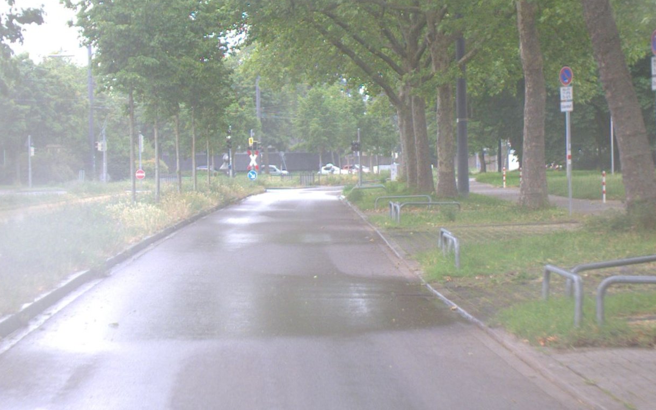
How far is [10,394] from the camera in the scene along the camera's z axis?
11.9m

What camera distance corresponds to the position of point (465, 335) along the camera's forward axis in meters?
16.5

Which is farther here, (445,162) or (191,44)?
(445,162)

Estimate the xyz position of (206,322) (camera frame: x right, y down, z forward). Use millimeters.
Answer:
(-1120, 1084, 17020)

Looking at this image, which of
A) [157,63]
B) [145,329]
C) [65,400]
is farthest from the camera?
[157,63]

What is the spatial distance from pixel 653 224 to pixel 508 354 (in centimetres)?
1405

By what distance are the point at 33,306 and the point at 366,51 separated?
55.7m

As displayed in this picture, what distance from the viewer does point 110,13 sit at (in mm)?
40355

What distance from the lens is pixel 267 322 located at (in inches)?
690

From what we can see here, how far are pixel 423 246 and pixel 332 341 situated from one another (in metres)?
15.6

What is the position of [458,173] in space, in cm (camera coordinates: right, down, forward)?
(383, -92, 5438)

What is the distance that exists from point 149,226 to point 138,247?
15.0 feet

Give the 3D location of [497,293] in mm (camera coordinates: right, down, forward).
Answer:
(1956, 1009, 21280)

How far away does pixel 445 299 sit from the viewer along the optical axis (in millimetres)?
20755

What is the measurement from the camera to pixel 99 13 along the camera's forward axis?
132 ft

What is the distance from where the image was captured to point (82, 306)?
18.8 m

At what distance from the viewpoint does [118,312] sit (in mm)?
18329

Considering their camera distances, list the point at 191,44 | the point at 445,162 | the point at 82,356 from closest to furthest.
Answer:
the point at 82,356, the point at 191,44, the point at 445,162

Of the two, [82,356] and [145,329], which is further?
[145,329]

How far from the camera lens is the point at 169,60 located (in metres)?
39.7

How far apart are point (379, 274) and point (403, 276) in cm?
37

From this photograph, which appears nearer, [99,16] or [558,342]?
[558,342]

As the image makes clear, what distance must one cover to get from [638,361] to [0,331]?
5201 millimetres
